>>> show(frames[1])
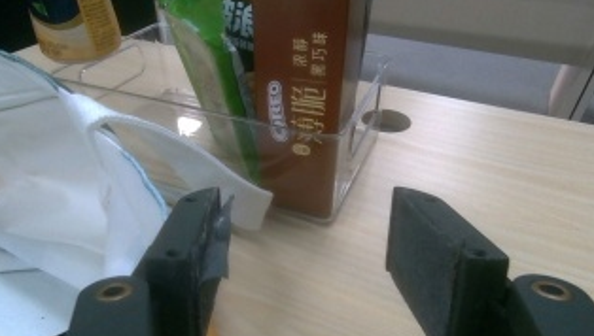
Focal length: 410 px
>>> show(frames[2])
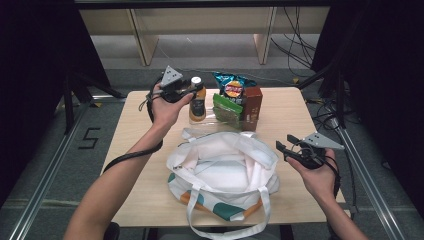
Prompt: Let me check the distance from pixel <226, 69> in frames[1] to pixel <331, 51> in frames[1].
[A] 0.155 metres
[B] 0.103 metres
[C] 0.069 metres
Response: C

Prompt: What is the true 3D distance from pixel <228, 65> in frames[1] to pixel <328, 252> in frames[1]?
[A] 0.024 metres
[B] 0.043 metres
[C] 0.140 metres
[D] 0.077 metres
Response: C

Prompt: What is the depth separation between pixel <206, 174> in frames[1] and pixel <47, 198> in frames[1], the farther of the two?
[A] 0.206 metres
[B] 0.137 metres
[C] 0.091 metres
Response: C

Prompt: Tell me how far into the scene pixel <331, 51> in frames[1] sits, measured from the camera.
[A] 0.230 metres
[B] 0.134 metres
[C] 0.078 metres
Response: A

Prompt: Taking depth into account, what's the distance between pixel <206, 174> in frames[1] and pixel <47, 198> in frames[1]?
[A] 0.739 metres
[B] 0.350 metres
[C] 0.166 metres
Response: C

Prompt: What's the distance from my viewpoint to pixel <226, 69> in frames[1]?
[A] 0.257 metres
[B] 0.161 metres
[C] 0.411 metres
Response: A

